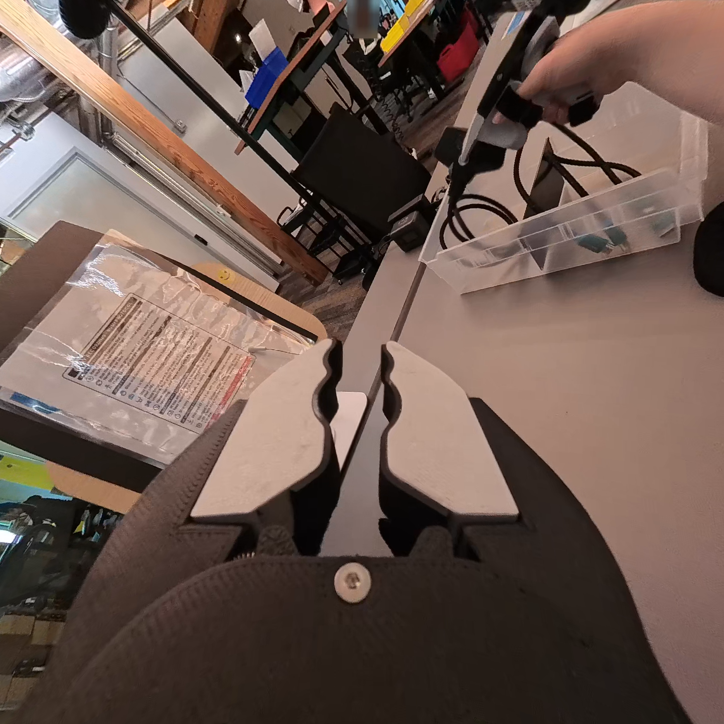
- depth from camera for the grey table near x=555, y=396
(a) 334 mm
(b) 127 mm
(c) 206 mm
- (a) 334 mm
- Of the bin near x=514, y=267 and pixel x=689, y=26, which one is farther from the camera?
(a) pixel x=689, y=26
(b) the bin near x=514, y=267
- (b) the bin near x=514, y=267
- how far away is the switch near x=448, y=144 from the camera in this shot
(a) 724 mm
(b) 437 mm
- (b) 437 mm
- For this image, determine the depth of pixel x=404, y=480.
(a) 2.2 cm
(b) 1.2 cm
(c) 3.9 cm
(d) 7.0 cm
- (d) 7.0 cm
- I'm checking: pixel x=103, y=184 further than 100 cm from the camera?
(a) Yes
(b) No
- (a) Yes
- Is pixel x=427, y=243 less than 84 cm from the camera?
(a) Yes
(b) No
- (a) Yes
